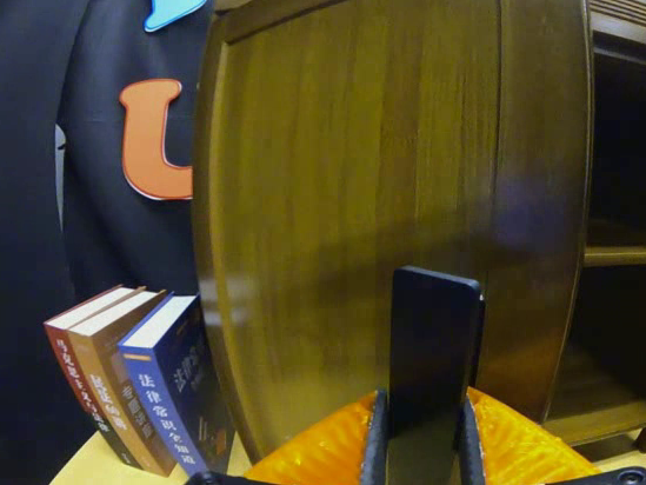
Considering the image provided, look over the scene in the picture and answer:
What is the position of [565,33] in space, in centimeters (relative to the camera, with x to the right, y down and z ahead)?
(7.9, -8.5, 9.2)

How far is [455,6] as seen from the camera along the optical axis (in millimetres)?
118

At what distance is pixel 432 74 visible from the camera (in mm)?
132

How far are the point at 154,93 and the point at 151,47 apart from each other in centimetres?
13.4

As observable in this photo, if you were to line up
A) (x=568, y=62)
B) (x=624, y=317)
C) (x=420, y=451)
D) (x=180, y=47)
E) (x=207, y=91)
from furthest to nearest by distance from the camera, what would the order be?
(x=180, y=47) > (x=624, y=317) > (x=207, y=91) > (x=420, y=451) > (x=568, y=62)

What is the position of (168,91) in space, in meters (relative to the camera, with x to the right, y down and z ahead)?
(-0.341, -0.336, 0.678)

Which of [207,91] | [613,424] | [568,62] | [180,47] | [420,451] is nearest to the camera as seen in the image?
[568,62]

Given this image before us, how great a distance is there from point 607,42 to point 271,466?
386 millimetres

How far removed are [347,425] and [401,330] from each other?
0.04 meters

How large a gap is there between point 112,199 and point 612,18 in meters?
0.89

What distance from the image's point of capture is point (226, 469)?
44.5cm

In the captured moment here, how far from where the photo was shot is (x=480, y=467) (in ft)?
0.25

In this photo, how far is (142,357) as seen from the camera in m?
0.32

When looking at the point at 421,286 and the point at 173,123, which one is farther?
the point at 173,123

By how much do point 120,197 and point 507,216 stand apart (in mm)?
798

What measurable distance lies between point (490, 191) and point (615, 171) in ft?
1.64

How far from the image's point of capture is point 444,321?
113mm

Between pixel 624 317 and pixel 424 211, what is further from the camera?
pixel 624 317

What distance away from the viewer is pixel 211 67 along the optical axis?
0.25 meters

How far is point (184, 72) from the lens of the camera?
0.68 metres

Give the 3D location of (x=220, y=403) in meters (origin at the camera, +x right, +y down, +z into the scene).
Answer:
(-0.169, 0.268, 0.509)

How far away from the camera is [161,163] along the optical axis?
0.71 metres
